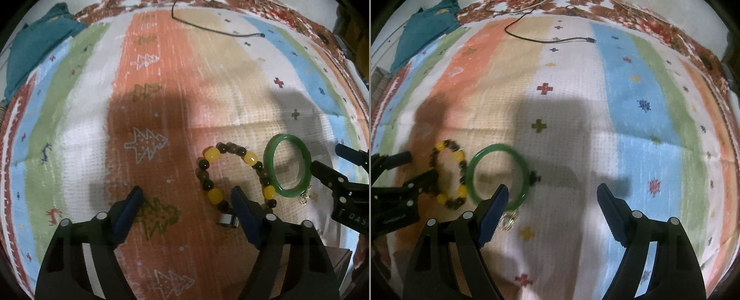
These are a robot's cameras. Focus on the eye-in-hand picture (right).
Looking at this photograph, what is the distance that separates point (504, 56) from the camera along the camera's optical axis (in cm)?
20.0

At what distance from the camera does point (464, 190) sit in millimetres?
128

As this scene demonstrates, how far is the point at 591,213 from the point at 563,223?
0.03m

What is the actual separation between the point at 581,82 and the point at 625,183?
0.14m

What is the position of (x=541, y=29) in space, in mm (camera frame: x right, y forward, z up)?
(-30, 239, 282)

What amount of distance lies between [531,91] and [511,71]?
0.06m

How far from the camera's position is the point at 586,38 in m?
0.23

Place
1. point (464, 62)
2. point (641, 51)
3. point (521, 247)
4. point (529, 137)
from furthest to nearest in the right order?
1. point (641, 51)
2. point (464, 62)
3. point (529, 137)
4. point (521, 247)

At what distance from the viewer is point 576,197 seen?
128 mm

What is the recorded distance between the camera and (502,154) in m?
0.14

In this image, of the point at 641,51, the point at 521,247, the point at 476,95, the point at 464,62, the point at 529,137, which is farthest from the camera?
the point at 641,51

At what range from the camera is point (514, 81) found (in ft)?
0.58

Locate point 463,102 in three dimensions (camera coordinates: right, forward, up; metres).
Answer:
(-0.133, 0.165, 0.071)

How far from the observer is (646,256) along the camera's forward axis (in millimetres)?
40

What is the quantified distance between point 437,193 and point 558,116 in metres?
0.17

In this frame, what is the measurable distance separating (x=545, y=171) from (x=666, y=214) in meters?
0.16

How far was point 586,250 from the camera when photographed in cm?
11.0

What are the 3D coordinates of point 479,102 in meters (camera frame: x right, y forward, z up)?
(-0.103, 0.164, 0.066)

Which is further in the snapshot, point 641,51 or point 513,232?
point 641,51

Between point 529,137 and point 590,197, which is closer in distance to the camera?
point 590,197

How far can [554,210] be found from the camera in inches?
4.93

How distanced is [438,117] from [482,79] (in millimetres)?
91

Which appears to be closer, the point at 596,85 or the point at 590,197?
the point at 590,197
